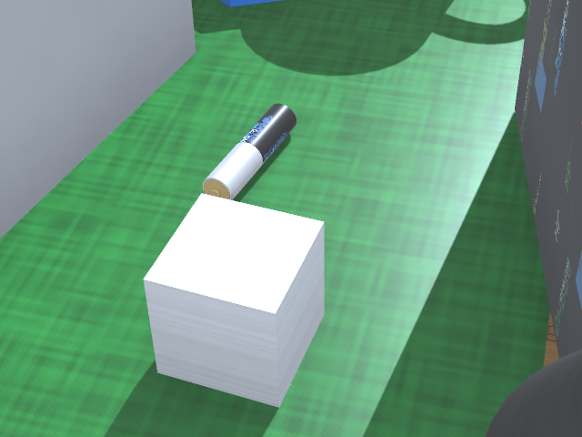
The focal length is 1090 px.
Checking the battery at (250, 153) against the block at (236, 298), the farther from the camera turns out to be the battery.
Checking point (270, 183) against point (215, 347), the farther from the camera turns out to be point (270, 183).
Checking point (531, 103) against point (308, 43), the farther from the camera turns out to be point (308, 43).
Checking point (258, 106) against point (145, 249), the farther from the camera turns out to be point (258, 106).
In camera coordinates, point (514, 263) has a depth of 316 mm.
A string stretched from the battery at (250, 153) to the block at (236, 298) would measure 91 mm.
